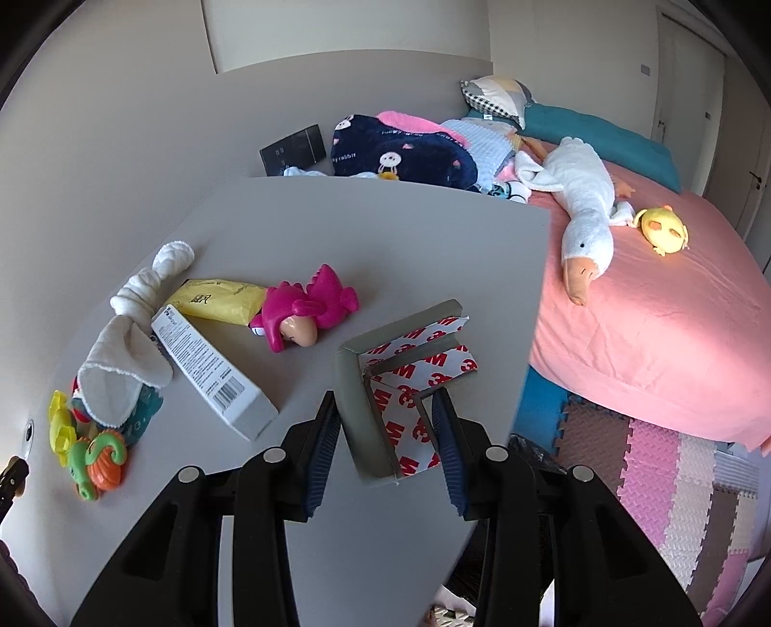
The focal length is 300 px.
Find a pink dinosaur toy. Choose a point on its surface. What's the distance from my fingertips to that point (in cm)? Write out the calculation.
Where the fingertips would meet: pixel (388, 407), depth ≈ 12.9 cm
Pink dinosaur toy: pixel (293, 314), depth ≈ 16.7 cm
Forward = object depth − fingertip depth = 16.7 − 12.9 = 3.8 cm
Right of the fingertips ≈ -5.6 cm
Down from the fingertips ≈ -4.3 cm
Total distance = √(forward² + right² + down²) = √(3.8² + (-5.6)² + (-4.3)²) = 8.0 cm
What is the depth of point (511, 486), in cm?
6.1
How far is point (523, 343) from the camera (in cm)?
17.6
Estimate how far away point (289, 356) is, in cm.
18.8
